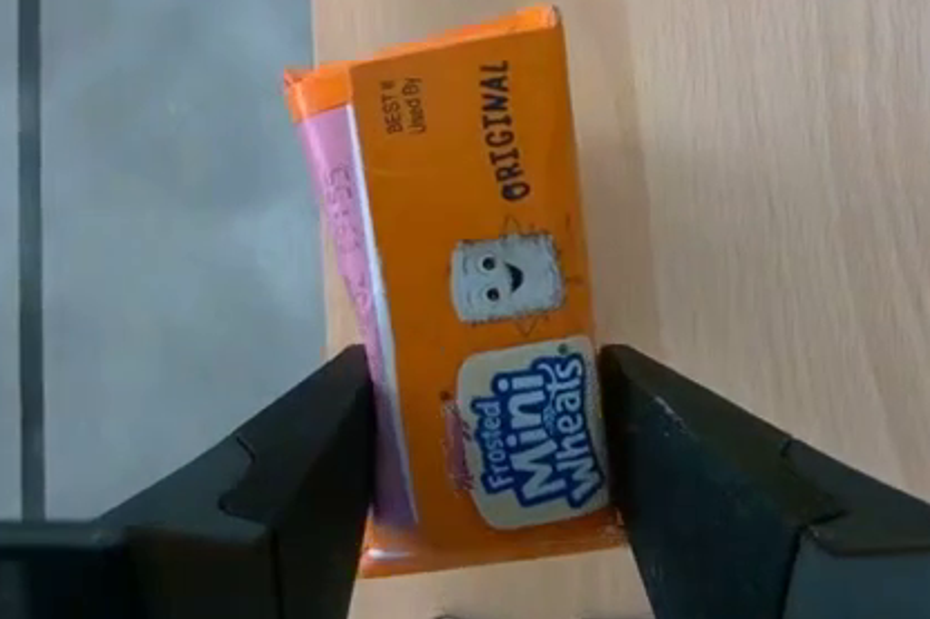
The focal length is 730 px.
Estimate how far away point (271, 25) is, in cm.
148.4
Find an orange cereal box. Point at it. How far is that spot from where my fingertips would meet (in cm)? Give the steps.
Where the fingertips would meet: pixel (499, 380), depth ≈ 11.0 cm
Orange cereal box: pixel (434, 124), depth ≈ 8.8 cm
Ahead = object depth - fingertip depth = 8.8 - 11.0 = -2.2 cm
Right of the fingertips ≈ -1.0 cm
Down from the fingertips ≈ -3.5 cm
Distance = √(ahead² + right² + down²) = √((-2.2)² + (-1.0)² + (-3.5)²) = 4.3 cm
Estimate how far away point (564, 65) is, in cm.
8.7
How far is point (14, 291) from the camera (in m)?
1.698
